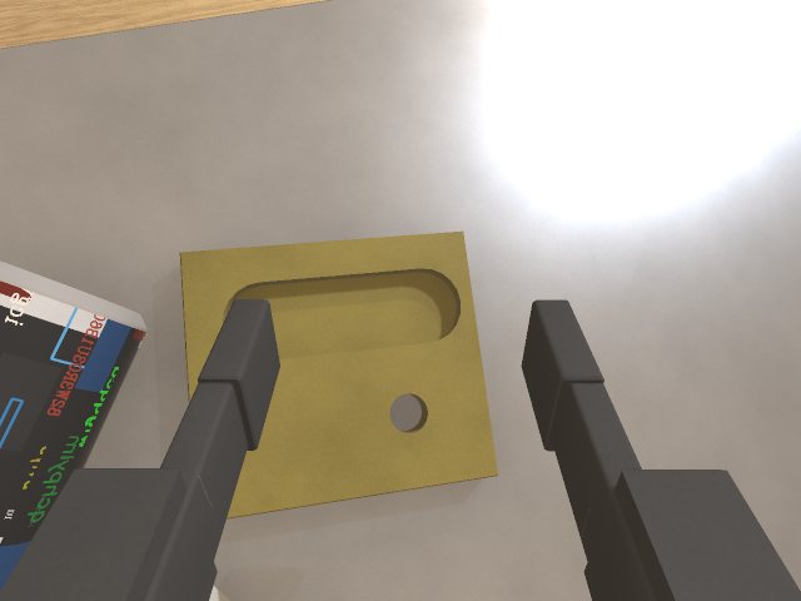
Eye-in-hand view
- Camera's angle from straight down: 13°
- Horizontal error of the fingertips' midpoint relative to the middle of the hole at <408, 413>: 1 inch
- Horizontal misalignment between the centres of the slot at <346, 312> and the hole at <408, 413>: 2 inches
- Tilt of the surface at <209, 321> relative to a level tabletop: 0°
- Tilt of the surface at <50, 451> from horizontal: 63°
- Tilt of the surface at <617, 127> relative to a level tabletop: 0°
